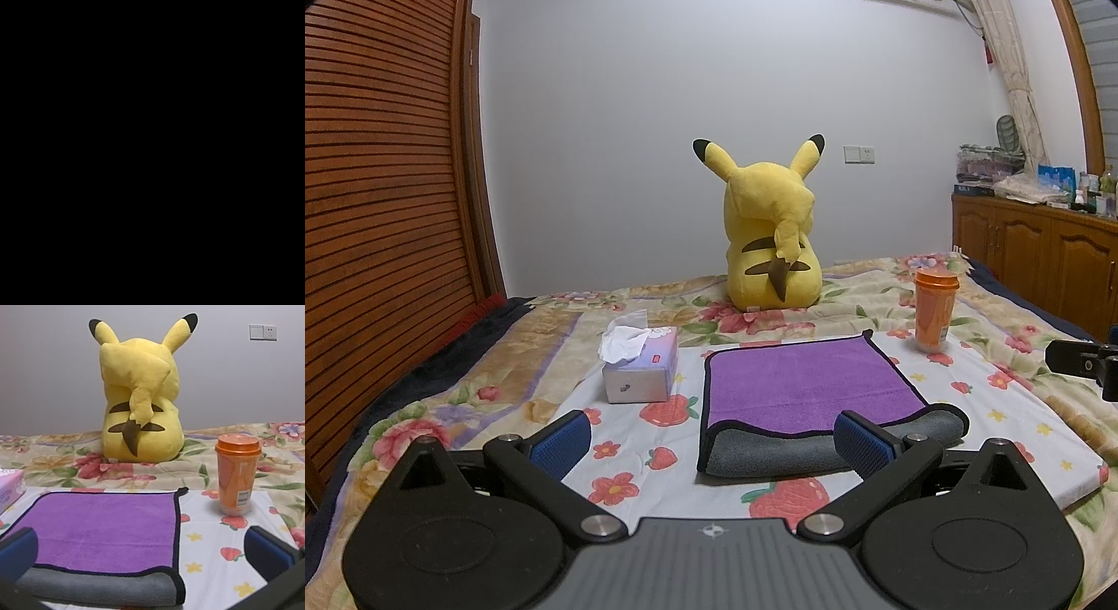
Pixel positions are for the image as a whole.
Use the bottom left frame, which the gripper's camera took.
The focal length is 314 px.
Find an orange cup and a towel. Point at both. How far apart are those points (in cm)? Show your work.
Orange cup: pixel (237, 475), depth ≈ 50.6 cm
Towel: pixel (108, 529), depth ≈ 50.1 cm
Difference in the image plane ≈ 23.3 cm
Depth difference = 50.6 − 50.1 = 0.5 cm
Total distance = √(difference in the image plane² + depth difference²) = √(23.3² + 0.5²) = 23.3 cm
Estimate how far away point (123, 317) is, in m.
1.708
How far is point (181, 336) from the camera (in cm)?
91.0
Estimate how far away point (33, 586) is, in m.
0.343
